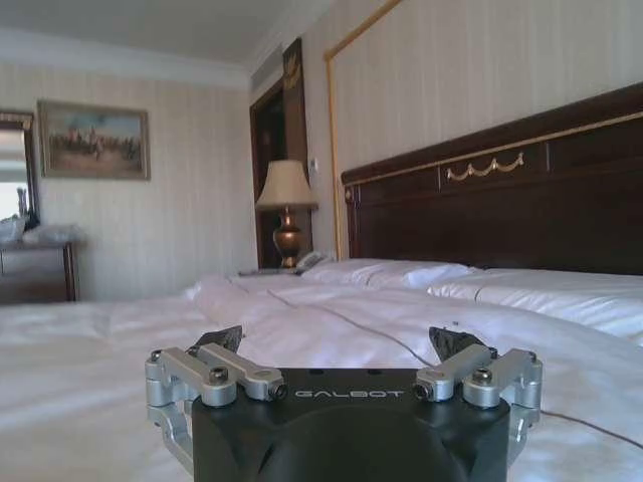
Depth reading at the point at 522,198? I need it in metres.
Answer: Maybe 1.38 m.
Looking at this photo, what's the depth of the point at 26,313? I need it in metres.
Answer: About 1.38 m from the camera.
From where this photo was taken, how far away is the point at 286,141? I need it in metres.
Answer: Depth: 3.16 m.
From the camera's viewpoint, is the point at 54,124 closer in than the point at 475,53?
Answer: nope
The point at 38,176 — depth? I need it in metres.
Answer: Roughly 3.11 m from the viewpoint.
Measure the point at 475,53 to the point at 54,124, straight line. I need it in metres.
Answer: Looks like 3.20 m.
